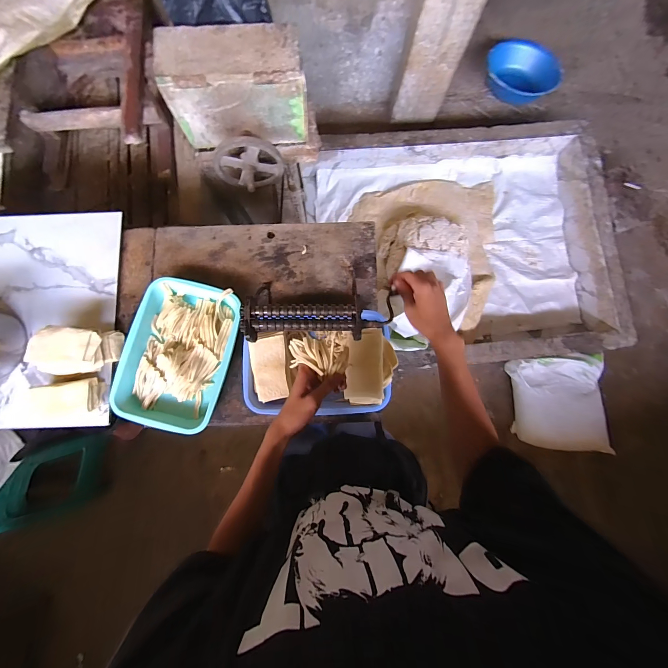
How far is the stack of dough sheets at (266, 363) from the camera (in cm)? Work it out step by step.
Edges: (265, 337), (274, 401)
Real size: about 13.4 cm
Size in pixels = sqrt((274 - 265)^2 + (401 - 337)^2) = 65 px
Focal length: about 310 px
Depth = focal length * real size / size in pixels = 310 * 13.4 / 65 = 63.9 cm
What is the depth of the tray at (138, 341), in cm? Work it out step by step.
Edges: (199, 282), (151, 428)
Real size: about 33.6 cm
Size in pixels = sqrt((199 - 151)^2 + (428 - 282)^2) = 154 px
Depth = focal length * real size / size in pixels = 310 * 33.6 / 154 = 67.6 cm
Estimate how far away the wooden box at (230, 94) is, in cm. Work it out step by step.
Edges: (156, 84), (306, 84)
Real size: about 40.5 cm
Size in pixels = 306 - 156 = 150 px
Depth = focal length * real size / size in pixels = 310 * 40.5 / 150 = 83.7 cm
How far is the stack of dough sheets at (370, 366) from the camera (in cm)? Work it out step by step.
Edges: (375, 328), (366, 405)
Real size: about 16.0 cm
Size in pixels = sqrt((375 - 366)^2 + (405 - 328)^2) = 78 px
Depth = focal length * real size / size in pixels = 310 * 16.0 / 78 = 63.6 cm
